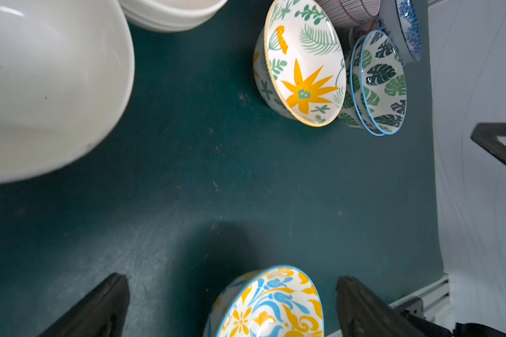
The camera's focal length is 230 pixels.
1. How far left/right, up/down and in/out from the fingertips is the sprig-patterned bowl at (263, 328) in inches? Answer in JSON. Use signs: + is right and up and forward.
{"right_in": 1.2, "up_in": -5.6, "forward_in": 2.5}
2. Determine, in the wrist camera frame, whether the TCP must shift up or down to point straight at the top plain cream ceramic bowl at (24, 58). Answer in JSON.
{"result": "up"}
3. For alignment with the top plain cream ceramic bowl at (24, 58), what lateral step should the arm take in inches? Answer in JSON. Use signs: + is right.
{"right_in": -4.9}
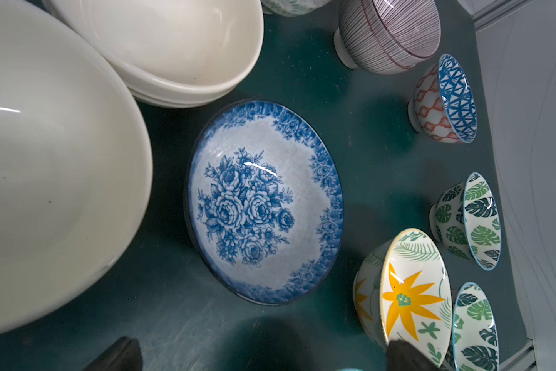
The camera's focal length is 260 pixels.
4. How far left/right, up/down and in/out from the fingertips is the blue floral bowl at (263, 191) in inches? Answer in JSON. Use signs: + is right and up and forward.
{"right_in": 0.0, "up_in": 0.3, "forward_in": 4.9}
5. For alignment with the sprig-patterned bowl at (464, 213), what lateral step should the arm take in inches? Answer in JSON. Count right as positive.
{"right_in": 9.6}
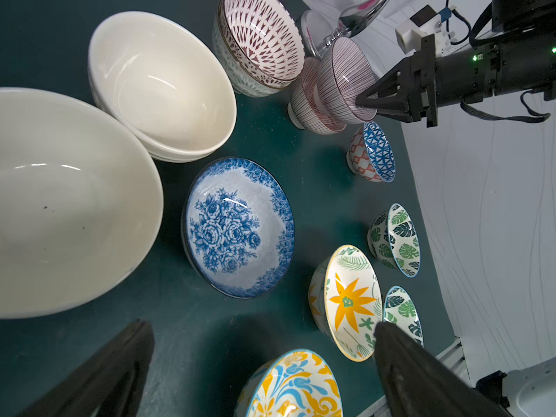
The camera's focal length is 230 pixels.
6. How far left/right, up/down and in/out from the fingertips is the yellow-blue floral bowl at (291, 387) in inches? Answer in JSON. Count right and up and forward as positive.
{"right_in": 1.1, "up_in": -6.9, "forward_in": 2.8}
7. For alignment with the sprig-patterned bowl at (344, 291), what lateral step should the arm take in inches? Answer in JSON. Positive means right.
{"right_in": 4.6}
